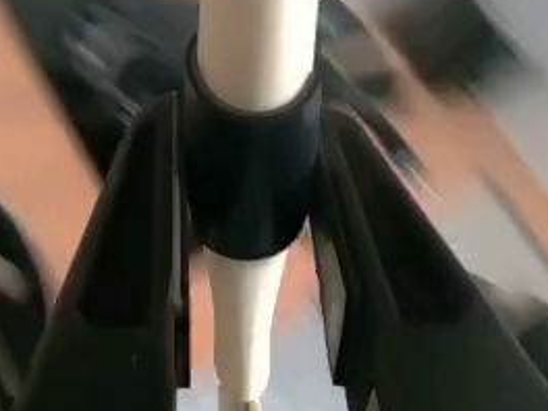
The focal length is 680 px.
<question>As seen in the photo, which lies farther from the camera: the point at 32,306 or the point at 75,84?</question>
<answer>The point at 75,84.</answer>
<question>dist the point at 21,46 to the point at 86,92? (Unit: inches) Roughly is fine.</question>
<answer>About 3 inches.</answer>
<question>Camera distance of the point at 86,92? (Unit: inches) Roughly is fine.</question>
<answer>About 28 inches.</answer>
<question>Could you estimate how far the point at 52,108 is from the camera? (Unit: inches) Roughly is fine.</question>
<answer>About 26 inches.</answer>
